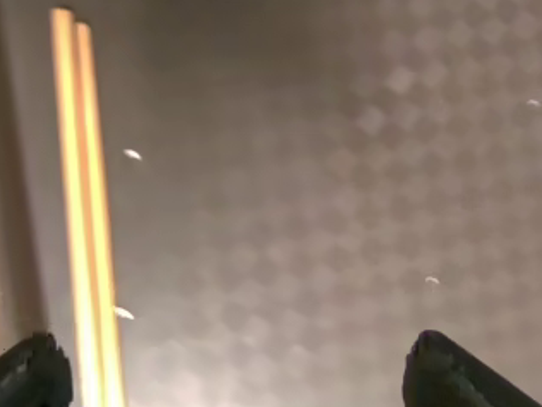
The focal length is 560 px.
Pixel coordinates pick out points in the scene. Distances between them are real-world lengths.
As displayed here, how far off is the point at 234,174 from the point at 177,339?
8.0cm

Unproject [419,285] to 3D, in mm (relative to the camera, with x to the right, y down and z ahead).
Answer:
(71, 39, 277)

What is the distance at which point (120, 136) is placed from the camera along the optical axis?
0.248 metres

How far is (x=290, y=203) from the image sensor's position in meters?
0.264

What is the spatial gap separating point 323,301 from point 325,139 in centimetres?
7.6

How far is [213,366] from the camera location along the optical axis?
0.260m

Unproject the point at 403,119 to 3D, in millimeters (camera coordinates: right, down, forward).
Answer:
(64, -41, 274)

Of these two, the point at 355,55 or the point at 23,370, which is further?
the point at 355,55

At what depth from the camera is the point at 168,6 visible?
0.251 metres

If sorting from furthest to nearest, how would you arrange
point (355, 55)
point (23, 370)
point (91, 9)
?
point (355, 55)
point (91, 9)
point (23, 370)

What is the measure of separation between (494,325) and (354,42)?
0.154 metres

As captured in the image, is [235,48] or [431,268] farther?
[431,268]

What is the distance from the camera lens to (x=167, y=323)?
255mm

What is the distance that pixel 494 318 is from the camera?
0.285 m

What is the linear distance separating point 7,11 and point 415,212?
0.696ft

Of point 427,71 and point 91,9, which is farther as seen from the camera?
point 427,71

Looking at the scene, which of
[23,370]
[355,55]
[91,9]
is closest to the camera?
[23,370]

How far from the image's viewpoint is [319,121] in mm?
266

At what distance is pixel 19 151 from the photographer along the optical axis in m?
0.240

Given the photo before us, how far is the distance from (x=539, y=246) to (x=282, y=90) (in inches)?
5.92

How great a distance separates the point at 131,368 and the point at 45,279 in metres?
0.056

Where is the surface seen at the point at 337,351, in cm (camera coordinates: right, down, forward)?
(3.0, 6.9, 27.1)

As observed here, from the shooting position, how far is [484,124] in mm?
281
